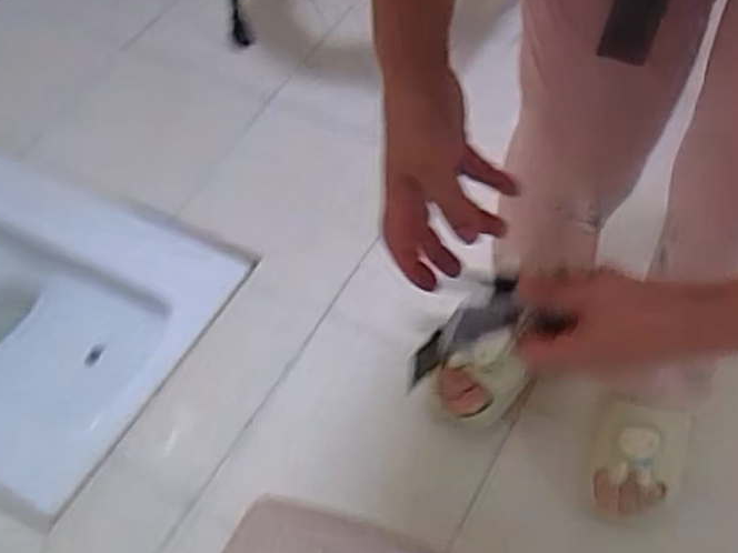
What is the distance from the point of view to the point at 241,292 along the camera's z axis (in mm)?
1170

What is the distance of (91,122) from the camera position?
5.279ft

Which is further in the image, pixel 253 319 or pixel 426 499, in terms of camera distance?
pixel 253 319

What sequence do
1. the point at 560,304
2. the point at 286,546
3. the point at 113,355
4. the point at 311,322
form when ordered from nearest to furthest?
the point at 560,304 → the point at 286,546 → the point at 311,322 → the point at 113,355

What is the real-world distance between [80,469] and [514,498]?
1.834ft

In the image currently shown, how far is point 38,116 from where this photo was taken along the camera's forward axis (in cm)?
159.8

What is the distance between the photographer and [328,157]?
121.6 centimetres

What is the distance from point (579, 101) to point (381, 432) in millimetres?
540

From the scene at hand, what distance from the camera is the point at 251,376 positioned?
3.535ft

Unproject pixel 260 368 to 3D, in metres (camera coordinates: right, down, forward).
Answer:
(-0.141, 0.128, 1.083)

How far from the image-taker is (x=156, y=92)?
1.637m

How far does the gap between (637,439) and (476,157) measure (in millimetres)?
456

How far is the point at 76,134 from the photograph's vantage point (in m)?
1.593

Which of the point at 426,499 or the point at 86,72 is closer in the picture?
the point at 426,499

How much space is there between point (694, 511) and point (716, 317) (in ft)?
2.116

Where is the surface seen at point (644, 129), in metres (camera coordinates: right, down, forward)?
(0.223, -0.118, 0.606)

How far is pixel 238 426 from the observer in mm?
1039

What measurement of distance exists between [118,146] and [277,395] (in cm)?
76.1

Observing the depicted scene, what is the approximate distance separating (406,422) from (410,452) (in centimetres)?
4.0

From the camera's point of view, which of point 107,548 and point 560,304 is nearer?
point 560,304

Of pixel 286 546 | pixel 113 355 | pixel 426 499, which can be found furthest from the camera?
pixel 113 355

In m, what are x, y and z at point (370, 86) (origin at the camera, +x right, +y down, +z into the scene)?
(0.010, -0.296, 1.240)

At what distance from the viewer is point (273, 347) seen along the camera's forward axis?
1.099 m
